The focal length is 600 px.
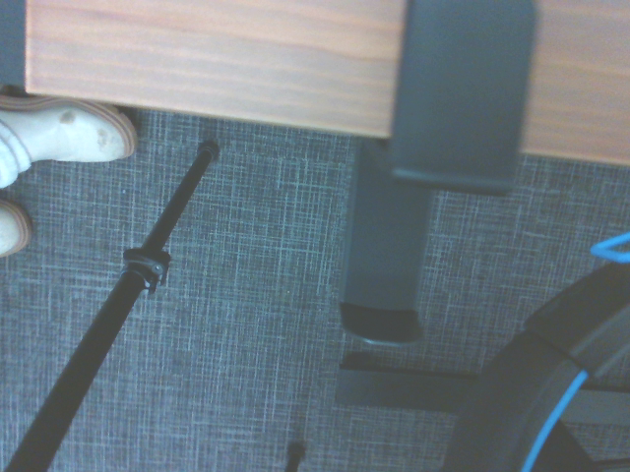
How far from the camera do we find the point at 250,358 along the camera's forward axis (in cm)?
95.1

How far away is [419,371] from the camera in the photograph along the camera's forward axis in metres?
0.971

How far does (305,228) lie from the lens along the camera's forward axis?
2.949 ft

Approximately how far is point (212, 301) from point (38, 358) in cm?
29.2

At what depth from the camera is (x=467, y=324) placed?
952 millimetres

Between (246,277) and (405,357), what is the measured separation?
286 mm

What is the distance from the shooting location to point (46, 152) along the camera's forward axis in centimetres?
85.0

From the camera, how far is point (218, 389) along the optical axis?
0.963m

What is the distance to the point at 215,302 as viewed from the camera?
0.924 meters

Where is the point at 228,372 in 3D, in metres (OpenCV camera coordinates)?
(-0.140, 0.226, 0.956)

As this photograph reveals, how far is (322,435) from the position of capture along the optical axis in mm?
991

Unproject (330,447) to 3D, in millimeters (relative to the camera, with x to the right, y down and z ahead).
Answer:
(23, 361, 997)

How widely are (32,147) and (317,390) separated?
22.20 inches

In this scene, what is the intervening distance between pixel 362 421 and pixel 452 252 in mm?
319
